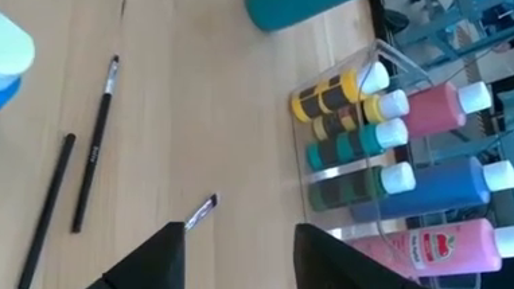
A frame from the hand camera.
If the blue bottle located at 458,183 were slid straight up to the top edge of the photo, would it still be in the right half? Format: JSON
Answer:
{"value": "yes"}
From the viewpoint of someone looking back toward the camera, is the blue bottle located at 458,183 on their right or left? Format: JSON
Answer:
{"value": "left"}
